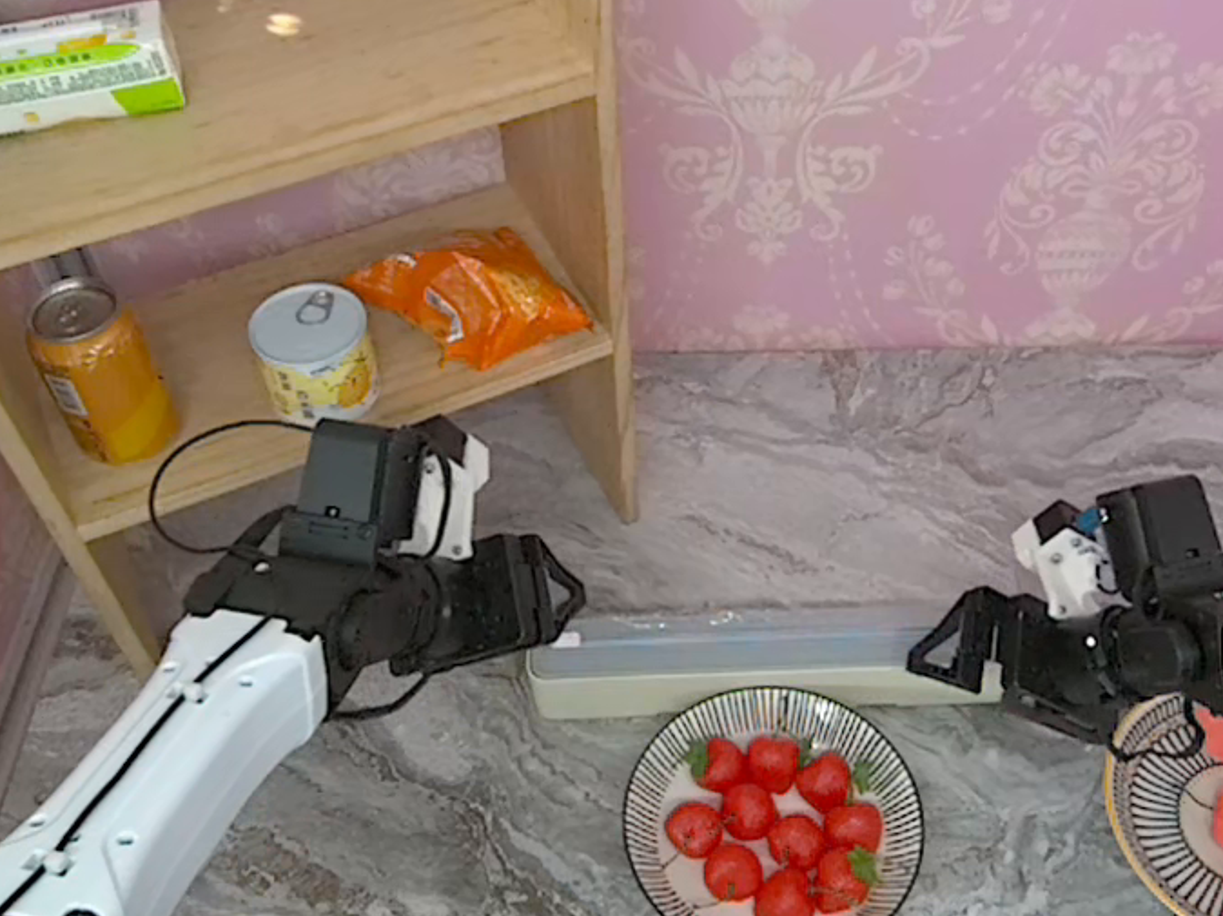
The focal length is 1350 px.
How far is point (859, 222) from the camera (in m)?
1.142
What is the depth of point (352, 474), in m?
0.679
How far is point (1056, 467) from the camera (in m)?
1.155
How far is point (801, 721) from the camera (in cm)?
96.9
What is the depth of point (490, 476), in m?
0.826
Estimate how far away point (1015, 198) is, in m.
1.127
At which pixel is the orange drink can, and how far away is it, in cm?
(98, 365), 79.8 cm
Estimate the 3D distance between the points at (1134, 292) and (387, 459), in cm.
76.9
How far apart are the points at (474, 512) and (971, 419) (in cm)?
55.1
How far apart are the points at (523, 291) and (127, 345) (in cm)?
25.2
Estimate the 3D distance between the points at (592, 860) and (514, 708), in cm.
13.6
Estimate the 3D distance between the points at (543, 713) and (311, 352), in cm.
31.6
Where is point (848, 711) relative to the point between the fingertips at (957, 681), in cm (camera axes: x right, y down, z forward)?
-7.6, 2.3, 0.7
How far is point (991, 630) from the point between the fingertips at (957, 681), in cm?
9.7
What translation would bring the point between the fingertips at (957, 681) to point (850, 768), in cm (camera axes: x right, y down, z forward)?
-7.6, 6.0, -0.7
